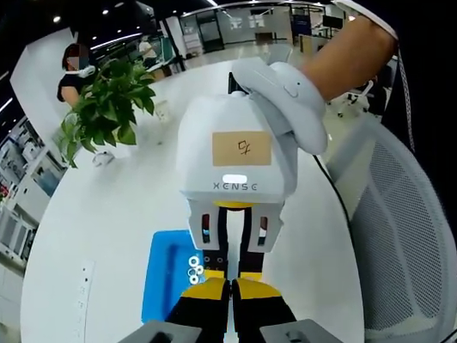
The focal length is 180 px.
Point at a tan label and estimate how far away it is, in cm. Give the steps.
Pixel: (234, 148)
Opposite edges: (212, 149), (270, 148)
Size in the image = sqrt((270 - 212)**2 + (149 - 148)**2) = 58 px
Actual size ~ 2.6 cm
Depth = focal length * actual size / size in the image = 180 * 2.6 / 58 = 8.1 cm
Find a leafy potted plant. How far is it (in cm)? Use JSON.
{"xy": [102, 119], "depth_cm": 39.7}
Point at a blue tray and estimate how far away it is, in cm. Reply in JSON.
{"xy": [167, 279], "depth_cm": 29.5}
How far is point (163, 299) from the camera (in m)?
0.27
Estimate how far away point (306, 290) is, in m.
0.24
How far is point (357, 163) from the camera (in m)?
0.31
